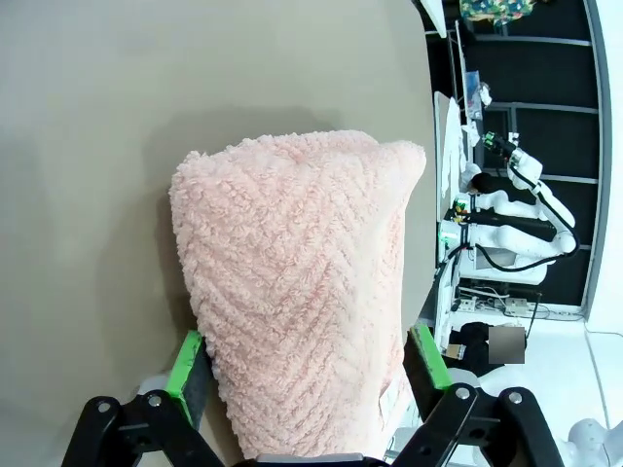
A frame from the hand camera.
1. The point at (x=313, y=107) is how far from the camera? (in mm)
I'd estimate 237 millimetres.
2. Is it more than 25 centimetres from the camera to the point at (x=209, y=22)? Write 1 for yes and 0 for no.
0
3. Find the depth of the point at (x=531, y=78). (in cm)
327.6 centimetres.
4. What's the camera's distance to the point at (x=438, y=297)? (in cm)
About 170.1 centimetres.
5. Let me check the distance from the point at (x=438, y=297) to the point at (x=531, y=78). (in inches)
It comes to 131.4 inches.
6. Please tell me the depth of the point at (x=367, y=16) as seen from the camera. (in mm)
328 millimetres or so.
